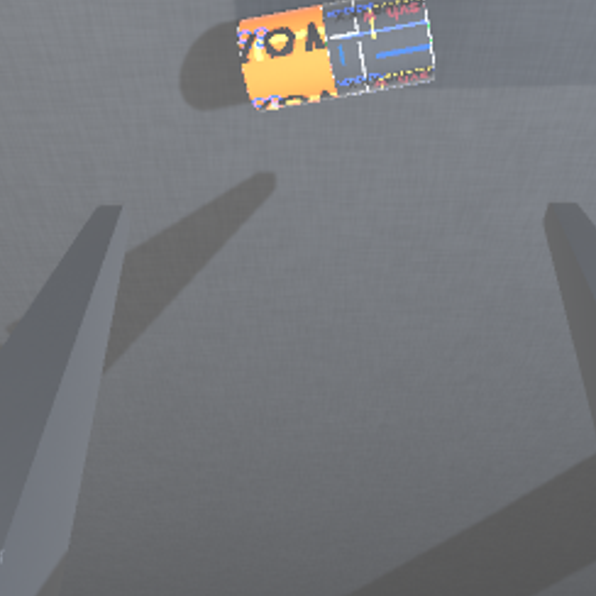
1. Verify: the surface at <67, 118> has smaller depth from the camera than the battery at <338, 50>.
No.
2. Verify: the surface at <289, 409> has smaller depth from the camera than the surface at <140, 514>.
Yes.
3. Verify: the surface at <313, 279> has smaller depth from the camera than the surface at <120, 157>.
No.
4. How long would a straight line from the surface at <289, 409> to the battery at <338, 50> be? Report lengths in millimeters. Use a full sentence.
The estimated distance from the battery at <338, 50> to the surface at <289, 409> is 252 mm.
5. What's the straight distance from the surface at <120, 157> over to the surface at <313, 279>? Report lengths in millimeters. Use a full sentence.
Measured in 3D, the distance from the surface at <120, 157> to the surface at <313, 279> is 99 mm.
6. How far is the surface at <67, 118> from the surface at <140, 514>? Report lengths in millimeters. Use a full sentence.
A string stretched from the surface at <67, 118> to the surface at <140, 514> would measure 361 mm.
